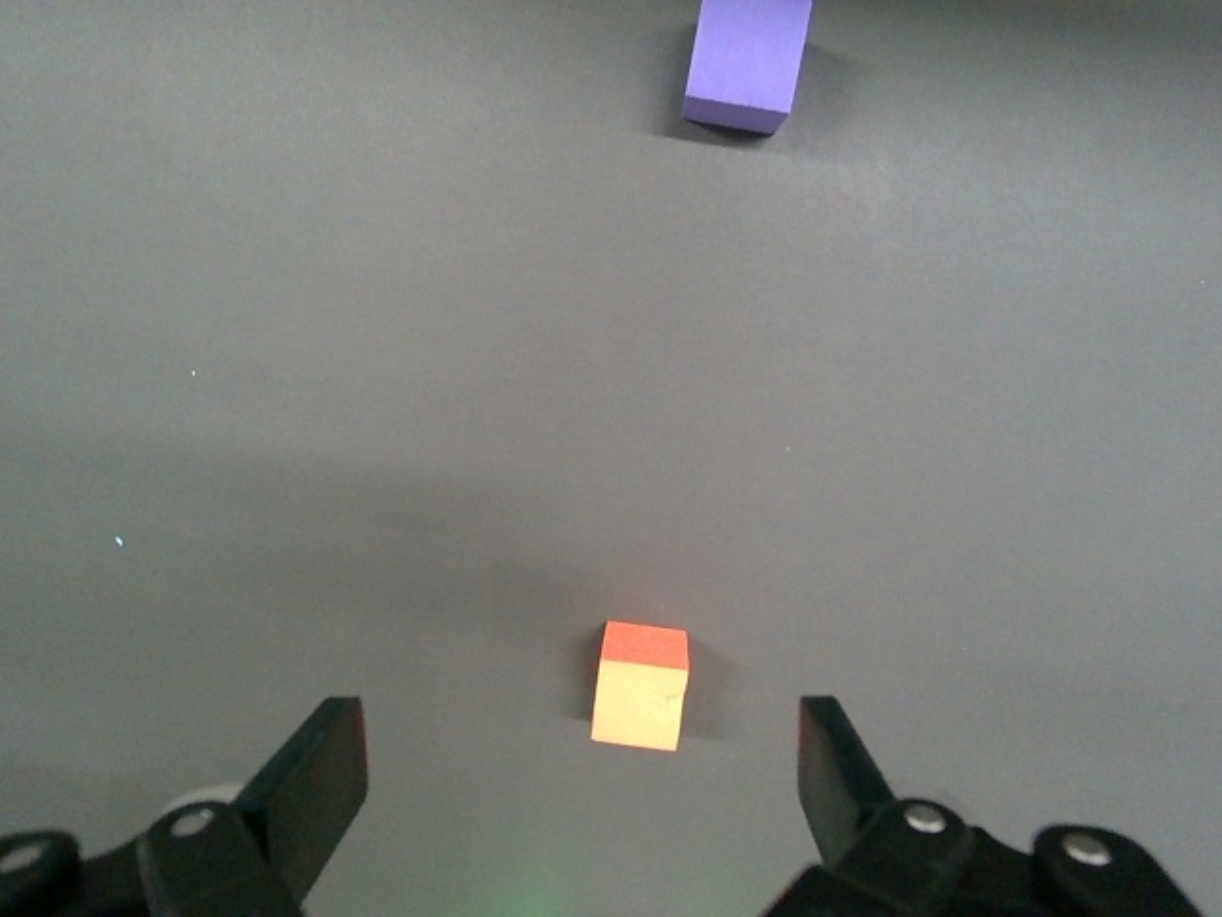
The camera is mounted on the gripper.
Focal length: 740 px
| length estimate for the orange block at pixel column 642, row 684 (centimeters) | 8.5 |
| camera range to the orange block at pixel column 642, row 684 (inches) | 19.6 |
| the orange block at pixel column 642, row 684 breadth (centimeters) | 6.1 |
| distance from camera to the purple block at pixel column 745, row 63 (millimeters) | 412 |
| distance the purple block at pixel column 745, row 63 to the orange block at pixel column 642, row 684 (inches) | 15.2 |
